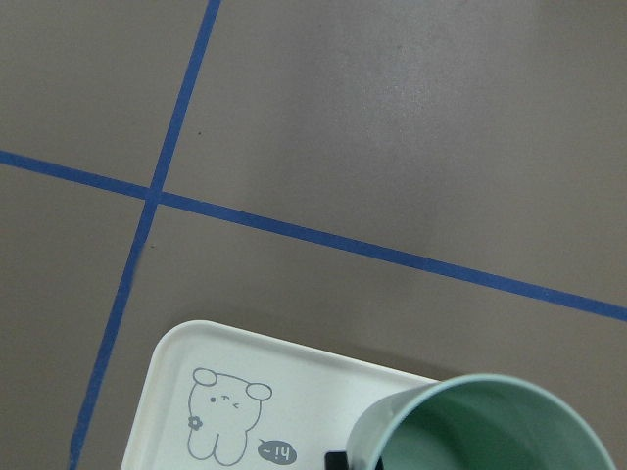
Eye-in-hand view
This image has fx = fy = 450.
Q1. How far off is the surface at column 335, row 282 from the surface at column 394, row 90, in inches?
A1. approximately 6.2 in

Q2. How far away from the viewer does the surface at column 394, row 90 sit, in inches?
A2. approximately 14.1 in

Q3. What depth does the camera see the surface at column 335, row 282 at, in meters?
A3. approximately 0.343 m

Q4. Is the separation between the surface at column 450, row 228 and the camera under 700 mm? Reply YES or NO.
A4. YES

